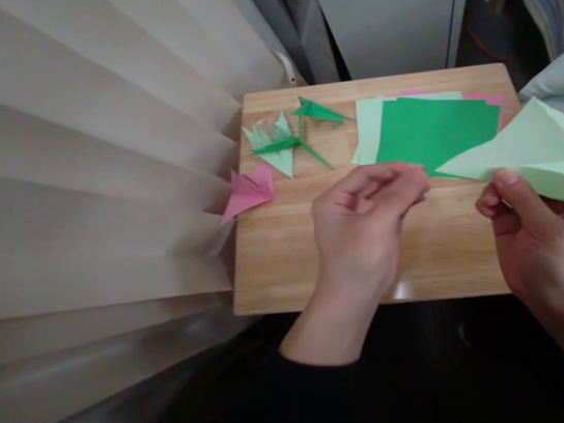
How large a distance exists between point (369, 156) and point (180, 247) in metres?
0.257

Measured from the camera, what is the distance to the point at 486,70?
0.379 metres

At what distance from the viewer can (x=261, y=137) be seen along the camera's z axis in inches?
18.22

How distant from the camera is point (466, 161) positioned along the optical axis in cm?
19.7

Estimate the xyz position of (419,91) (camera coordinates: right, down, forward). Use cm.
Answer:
(18.5, -22.5, 40.9)

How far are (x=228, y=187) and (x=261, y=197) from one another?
61 mm

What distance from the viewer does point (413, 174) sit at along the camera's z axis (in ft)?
0.638

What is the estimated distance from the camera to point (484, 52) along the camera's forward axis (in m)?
0.772

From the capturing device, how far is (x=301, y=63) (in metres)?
0.822

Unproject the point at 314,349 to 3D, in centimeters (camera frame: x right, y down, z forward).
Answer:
(2.2, 10.9, 22.2)

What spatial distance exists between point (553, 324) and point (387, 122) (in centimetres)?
34.9

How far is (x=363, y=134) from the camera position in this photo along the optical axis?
1.407 ft

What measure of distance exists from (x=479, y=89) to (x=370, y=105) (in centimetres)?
15.9

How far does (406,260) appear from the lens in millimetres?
373

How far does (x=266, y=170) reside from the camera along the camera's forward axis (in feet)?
1.549

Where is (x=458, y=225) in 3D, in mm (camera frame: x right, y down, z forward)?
(206, 27, 363)

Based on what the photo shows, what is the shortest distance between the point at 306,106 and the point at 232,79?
141 mm

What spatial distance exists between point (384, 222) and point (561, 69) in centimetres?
33.9
